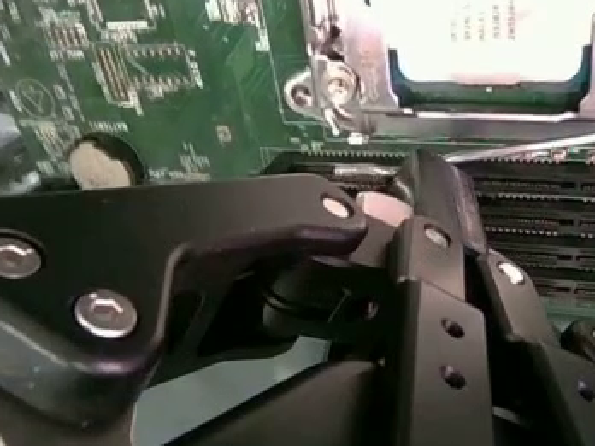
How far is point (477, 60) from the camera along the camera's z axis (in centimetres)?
14.1

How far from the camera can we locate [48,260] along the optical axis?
0.080 m

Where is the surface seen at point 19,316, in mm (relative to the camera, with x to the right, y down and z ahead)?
(-28, 10, 72)

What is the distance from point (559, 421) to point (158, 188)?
0.064 m

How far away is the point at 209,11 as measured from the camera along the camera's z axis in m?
0.169

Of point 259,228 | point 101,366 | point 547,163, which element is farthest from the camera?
point 547,163

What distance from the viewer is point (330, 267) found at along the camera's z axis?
0.364 ft

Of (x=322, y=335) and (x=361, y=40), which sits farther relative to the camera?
(x=361, y=40)

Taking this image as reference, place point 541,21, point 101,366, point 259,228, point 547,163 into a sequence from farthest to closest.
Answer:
1. point 547,163
2. point 541,21
3. point 259,228
4. point 101,366

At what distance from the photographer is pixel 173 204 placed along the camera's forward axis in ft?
0.322

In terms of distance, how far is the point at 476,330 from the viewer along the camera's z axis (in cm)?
9.6

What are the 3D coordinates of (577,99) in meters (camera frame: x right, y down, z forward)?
(0.060, -0.026, 0.139)

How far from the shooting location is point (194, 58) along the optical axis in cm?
17.8

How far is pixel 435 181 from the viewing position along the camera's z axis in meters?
0.143

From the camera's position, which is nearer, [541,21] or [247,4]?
[541,21]

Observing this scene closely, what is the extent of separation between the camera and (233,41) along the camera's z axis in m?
0.171

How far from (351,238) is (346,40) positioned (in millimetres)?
58

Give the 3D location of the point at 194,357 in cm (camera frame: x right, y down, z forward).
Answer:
(-1.5, 2.0, 10.4)

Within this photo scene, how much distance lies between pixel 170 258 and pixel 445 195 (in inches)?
2.76

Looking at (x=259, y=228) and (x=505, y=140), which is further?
(x=505, y=140)

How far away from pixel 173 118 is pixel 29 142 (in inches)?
2.19

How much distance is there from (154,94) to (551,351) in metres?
0.131
